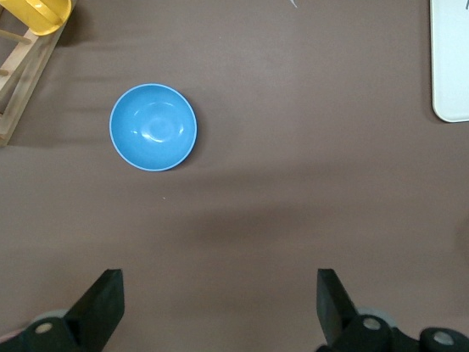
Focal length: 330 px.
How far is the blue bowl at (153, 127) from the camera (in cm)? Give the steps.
Physical size: about 13.1 cm
Edge pixels: (109, 127), (196, 127)
Size in pixels = 196 - 109 = 87 px
Depth = focal length * physical size / size in pixels = 330 * 13.1 / 87 = 49.7 cm
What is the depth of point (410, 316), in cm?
59.3
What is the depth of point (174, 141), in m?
0.539
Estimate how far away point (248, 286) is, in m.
0.585
